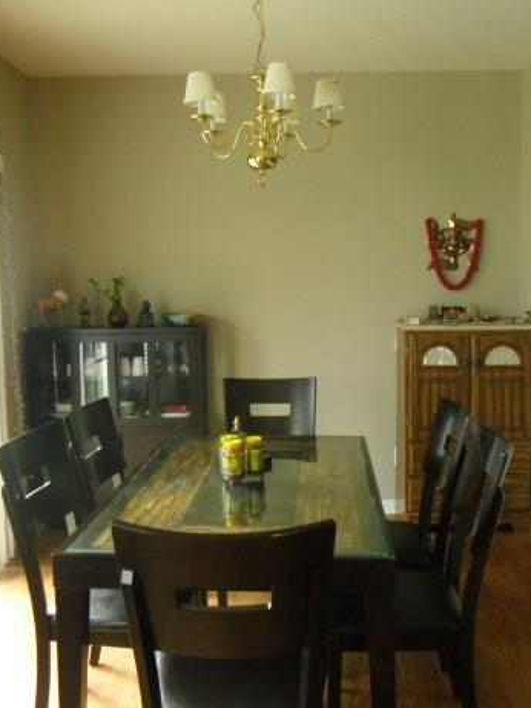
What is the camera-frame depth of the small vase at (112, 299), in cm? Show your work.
Edge pixels: (113, 277), (119, 328)
Actual size across the line of sight ≈ 30.3 cm
Size in pixels = √((119 − 113)² + (328 − 277)²) = 51 px
Focal length ≈ 770 px
Depth = focal length × actual size / size in pixels = 770 × 30.3 / 51 = 457.5 cm
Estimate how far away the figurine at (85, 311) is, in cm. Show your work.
Edge pixels: (84, 296), (84, 327)
Actual size across the line of sight ≈ 18.6 cm
Size in pixels = 327 − 296 = 31 px
Depth = focal length × actual size / size in pixels = 770 × 18.6 / 31 = 462.0 cm
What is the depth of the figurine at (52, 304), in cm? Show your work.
Edge pixels: (55, 279), (55, 324)
Actual size across the line of sight ≈ 26.9 cm
Size in pixels = 324 − 279 = 45 px
Depth = focal length × actual size / size in pixels = 770 × 26.9 / 45 = 460.3 cm
